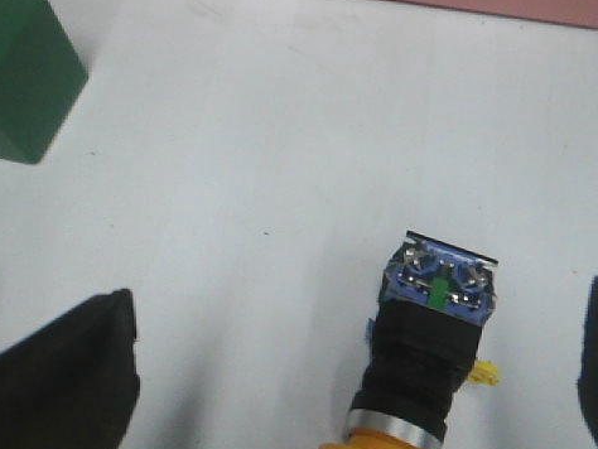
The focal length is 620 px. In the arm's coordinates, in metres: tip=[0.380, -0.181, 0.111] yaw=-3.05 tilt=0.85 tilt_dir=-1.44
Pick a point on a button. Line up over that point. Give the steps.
Button: at (420, 386)
Where the gripper would land: (357, 422)
Gap right in the image ≈ 0.019 m
Gap up in the image ≈ 0.010 m
Image right, in the arm's axes = (cos(yaw), sin(yaw)) = (cos(-3.05), sin(-3.05)) = (-0.996, -0.091)
Image up, in the arm's axes = (-sin(yaw), cos(yaw)) = (0.091, -0.996)
Move = gap right × image right + gap up × image up = 0.019 × (-0.996, -0.091) + 0.010 × (0.091, -0.996) = (-0.018, -0.012) m
Goal = tip + move = (0.380, -0.181) + (-0.018, -0.012) = (0.362, -0.193) m
Distance to move = √((-0.018)² + (-0.012)²) = 0.022 m
Lined up already (within 0.02 m)? 0.022 ≥ 0.02, so no
